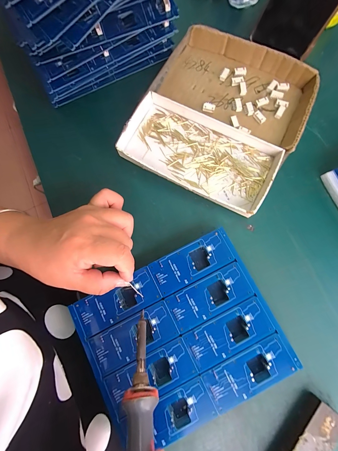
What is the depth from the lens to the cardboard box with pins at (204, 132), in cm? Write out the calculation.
Edge pixels: (258, 44), (185, 189)
True size across the view ≈ 21.2 cm
Size in pixels = √((258 - 185)² + (189 - 44)²) = 162 px
Focal length ≈ 210 px
Distance from the camera = focal length × true size / size in pixels = 210 × 21.2 / 162 = 27.5 cm
